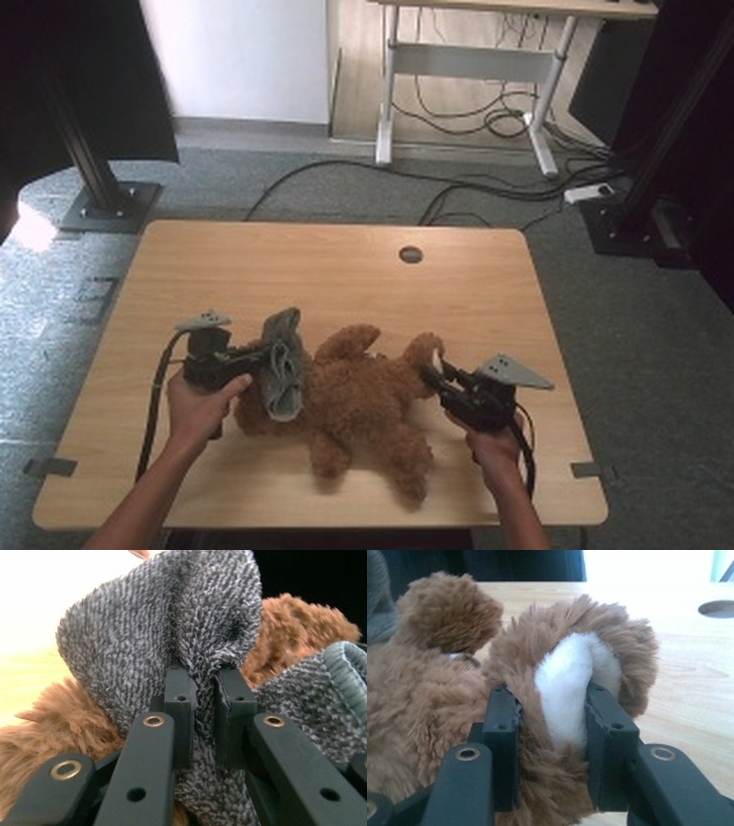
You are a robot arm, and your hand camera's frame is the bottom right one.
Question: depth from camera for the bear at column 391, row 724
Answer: Roughly 11.7 centimetres from the viewpoint.

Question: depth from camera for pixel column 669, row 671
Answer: Roughly 29.0 centimetres from the viewpoint.

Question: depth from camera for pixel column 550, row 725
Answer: Roughly 9.1 centimetres from the viewpoint.

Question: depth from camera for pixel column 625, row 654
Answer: Roughly 10.6 centimetres from the viewpoint.

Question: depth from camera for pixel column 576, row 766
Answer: Roughly 9.1 centimetres from the viewpoint.

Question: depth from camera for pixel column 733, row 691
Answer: Roughly 25.3 centimetres from the viewpoint.

